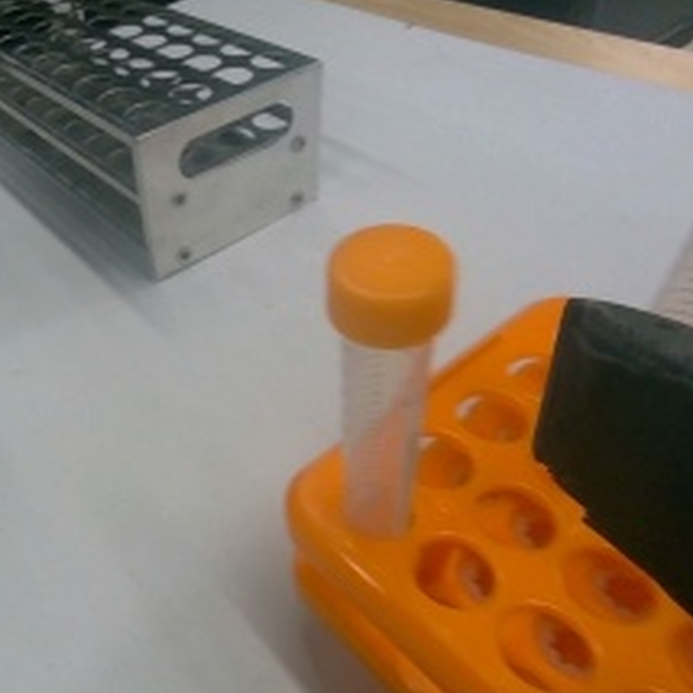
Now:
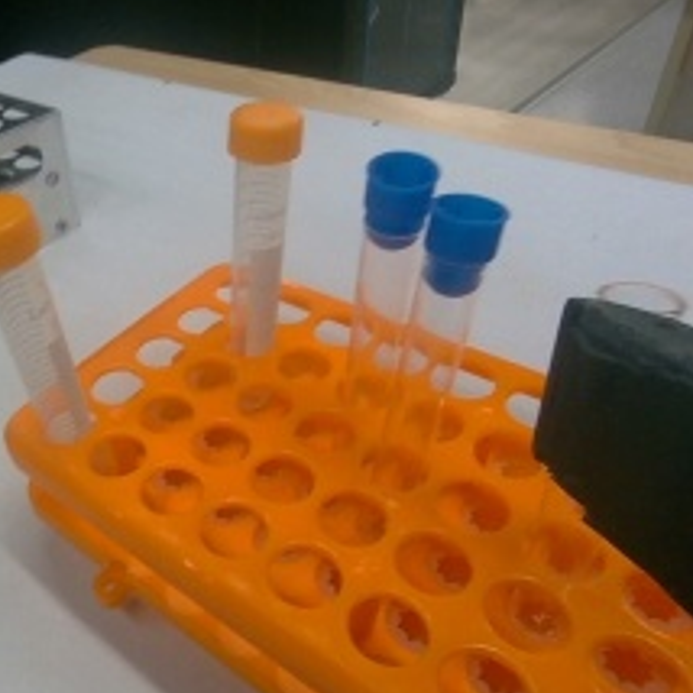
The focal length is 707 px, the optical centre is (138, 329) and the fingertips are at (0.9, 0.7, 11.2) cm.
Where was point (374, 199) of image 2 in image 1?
out of view
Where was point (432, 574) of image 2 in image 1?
out of view
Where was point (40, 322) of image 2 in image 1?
[406, 410]
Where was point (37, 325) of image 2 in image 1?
[405, 414]
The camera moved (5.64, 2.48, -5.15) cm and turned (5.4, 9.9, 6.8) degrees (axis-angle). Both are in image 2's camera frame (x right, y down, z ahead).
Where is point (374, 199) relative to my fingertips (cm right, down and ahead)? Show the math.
Same point in image 1: out of view, so can't triangulate
Depth ≈ 16.6 cm
Right of the camera = (x - centre x) × depth / focal length = (374 - 138) × 16.6 / 707 = 5.5 cm
Down from the camera = (y - centre y) × depth / focal length = (199 - 329) × 16.6 / 707 = -3.1 cm
From the fingertips = (right, down, depth) - fingertips = (5.5, -3.1, 16.6) - (0.9, 0.7, 11.2) = (4.6, -3.8, 5.4) cm
Between the fingers? no
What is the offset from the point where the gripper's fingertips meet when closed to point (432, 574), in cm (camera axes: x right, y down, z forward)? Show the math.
Same point in image 1: out of view, so can't triangulate
Depth ≈ 17.8 cm
Right of the camera = (x - centre x) × depth / focal length = (432 - 138) × 17.8 / 707 = 7.4 cm
Down from the camera = (y - centre y) × depth / focal length = (574 - 329) × 17.8 / 707 = 6.2 cm
From the fingertips = (right, down, depth) - fingertips = (7.4, 6.2, 17.8) - (0.9, 0.7, 11.2) = (6.5, 5.5, 6.6) cm
Between the fingers? no
